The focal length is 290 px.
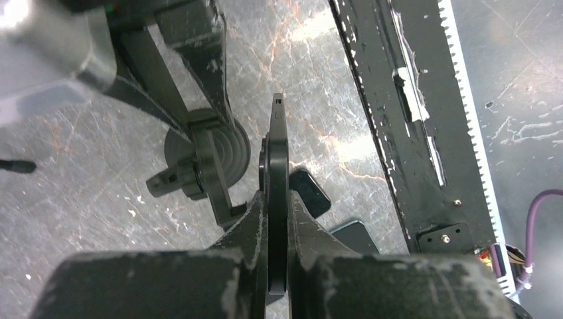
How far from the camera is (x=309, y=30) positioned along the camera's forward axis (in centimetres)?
35.0

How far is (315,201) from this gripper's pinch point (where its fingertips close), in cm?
24.8

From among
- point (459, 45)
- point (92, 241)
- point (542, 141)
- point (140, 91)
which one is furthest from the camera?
point (92, 241)

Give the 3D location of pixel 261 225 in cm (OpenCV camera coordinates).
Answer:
(-0.8, 2.2, 9.5)

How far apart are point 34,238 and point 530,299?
743 mm

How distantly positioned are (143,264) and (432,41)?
40.1 cm

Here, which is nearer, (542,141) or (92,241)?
(542,141)

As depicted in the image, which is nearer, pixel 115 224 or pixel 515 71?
pixel 515 71

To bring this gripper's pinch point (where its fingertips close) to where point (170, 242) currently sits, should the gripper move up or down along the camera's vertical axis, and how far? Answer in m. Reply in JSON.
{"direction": "down", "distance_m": 0.100}

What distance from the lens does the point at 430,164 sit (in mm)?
382

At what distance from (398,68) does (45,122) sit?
467 millimetres

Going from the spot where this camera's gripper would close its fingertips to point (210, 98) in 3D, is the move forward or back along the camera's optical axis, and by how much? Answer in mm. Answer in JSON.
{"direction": "forward", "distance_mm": 21}

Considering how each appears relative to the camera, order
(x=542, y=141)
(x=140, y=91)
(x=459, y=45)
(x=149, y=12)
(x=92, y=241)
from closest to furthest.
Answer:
(x=149, y=12)
(x=140, y=91)
(x=459, y=45)
(x=542, y=141)
(x=92, y=241)

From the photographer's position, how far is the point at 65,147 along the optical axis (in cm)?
38.8

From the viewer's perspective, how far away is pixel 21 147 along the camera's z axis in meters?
0.389

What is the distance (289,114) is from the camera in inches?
14.69

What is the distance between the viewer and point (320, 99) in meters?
0.368

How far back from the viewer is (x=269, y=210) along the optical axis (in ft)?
0.351

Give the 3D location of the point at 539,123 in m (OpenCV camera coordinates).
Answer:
(0.326, -0.047, 0.366)

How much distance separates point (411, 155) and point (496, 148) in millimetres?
111

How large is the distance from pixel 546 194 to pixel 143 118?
54.6 cm

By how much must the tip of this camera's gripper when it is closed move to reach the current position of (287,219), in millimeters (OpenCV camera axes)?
(3, 2, -48)

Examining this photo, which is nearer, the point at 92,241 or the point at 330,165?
the point at 330,165

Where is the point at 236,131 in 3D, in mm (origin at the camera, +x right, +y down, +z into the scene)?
(-65, -38, 376)

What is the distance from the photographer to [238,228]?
0.305ft

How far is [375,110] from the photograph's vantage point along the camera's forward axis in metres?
0.370

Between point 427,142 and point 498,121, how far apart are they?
9.2cm
